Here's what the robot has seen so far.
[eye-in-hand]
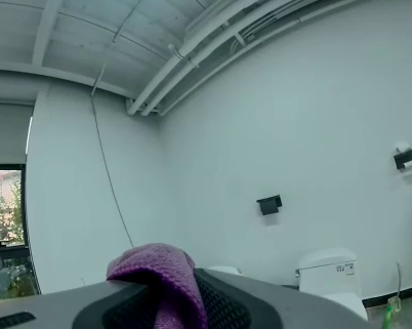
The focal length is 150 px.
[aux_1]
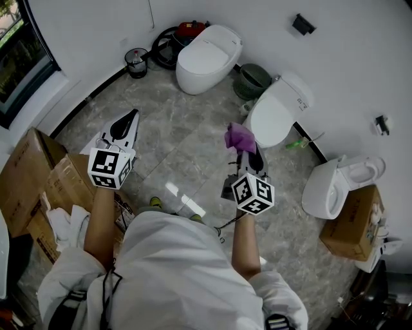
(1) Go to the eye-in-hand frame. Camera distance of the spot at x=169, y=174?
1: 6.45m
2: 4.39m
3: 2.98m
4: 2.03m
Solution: 4
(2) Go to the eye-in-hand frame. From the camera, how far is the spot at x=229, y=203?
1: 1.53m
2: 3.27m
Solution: 1
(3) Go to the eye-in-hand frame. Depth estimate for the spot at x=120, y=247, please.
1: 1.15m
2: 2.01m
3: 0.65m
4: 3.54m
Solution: 1
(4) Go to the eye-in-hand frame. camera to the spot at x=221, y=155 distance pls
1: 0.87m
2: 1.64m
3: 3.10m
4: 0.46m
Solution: 2
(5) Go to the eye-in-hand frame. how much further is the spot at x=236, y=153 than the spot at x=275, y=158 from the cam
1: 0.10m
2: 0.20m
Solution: 2
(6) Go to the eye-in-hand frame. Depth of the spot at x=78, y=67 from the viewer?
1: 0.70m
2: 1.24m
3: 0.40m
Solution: 2
